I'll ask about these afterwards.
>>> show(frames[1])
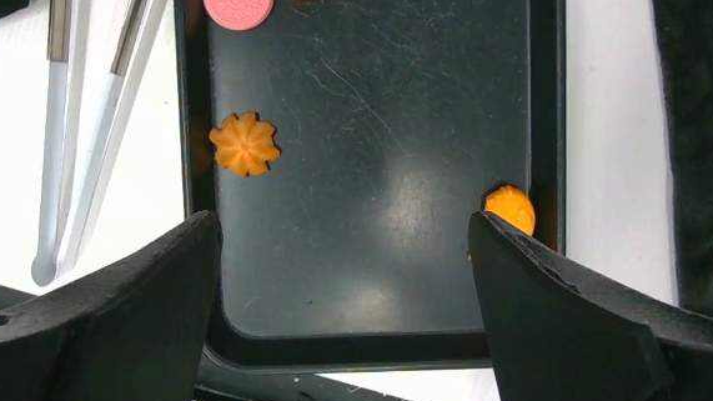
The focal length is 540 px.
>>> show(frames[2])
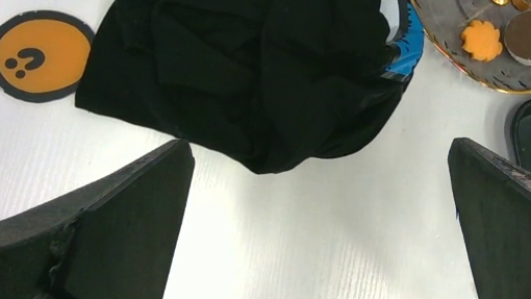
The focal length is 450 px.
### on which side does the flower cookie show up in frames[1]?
left

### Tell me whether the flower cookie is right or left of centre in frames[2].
right

